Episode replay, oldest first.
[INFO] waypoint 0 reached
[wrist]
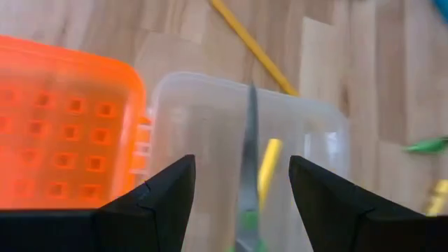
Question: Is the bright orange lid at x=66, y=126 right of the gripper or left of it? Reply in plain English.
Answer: Should be left.

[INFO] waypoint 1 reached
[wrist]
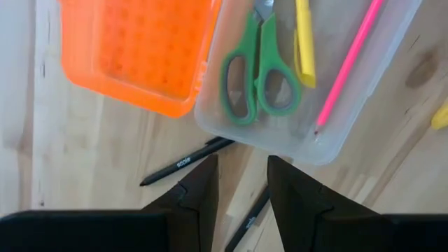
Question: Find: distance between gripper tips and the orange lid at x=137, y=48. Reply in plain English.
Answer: I'd put it at 18.4 cm.

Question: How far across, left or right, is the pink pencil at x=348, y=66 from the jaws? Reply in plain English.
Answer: 9.8 cm to the right, roughly.

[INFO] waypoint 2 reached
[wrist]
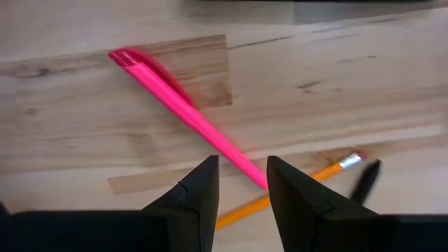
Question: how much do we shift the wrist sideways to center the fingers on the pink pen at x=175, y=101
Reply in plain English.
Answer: 4.0 cm to the left, approximately.

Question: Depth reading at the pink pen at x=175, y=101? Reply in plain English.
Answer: Looks like 13.6 cm.

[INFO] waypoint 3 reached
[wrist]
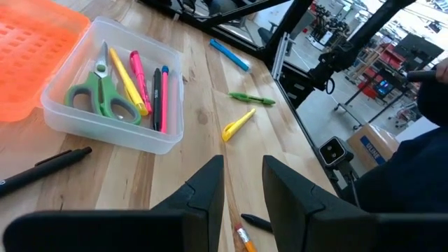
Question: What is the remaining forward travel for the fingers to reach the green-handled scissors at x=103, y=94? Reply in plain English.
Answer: Estimated 16.1 cm.

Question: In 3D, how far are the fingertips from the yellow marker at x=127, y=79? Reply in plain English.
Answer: Looks like 25.4 cm.

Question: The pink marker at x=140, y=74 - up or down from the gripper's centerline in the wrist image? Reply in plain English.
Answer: Needs to go up.

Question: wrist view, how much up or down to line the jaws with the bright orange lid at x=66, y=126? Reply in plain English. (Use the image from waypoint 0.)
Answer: The bright orange lid at x=66, y=126 is 1.1 cm up.

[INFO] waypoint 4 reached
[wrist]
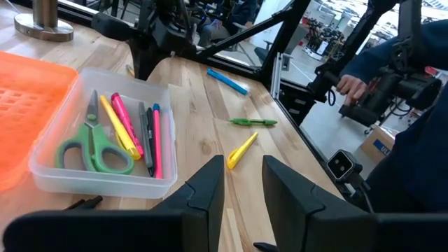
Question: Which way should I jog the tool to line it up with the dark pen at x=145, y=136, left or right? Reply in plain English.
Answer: Looks like left.

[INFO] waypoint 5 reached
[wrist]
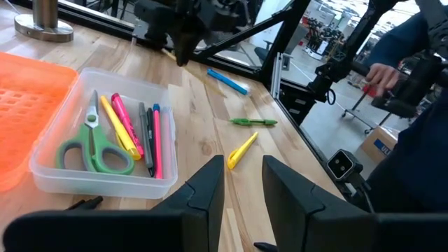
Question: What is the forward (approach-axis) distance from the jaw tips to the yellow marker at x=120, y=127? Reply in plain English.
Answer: 18.9 cm from the fingertips.

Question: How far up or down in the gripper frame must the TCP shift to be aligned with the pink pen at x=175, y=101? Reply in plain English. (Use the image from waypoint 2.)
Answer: Nudge it 2.4 cm up.

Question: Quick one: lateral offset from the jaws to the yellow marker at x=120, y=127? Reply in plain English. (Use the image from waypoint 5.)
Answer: Probably 15.2 cm to the left.

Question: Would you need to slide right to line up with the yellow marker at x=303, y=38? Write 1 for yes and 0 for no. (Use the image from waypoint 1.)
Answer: 1

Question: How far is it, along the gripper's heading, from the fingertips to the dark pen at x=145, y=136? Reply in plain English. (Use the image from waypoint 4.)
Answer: Approximately 19.2 cm.

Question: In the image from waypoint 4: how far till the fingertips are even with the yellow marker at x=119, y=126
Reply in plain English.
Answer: 19.0 cm or so.

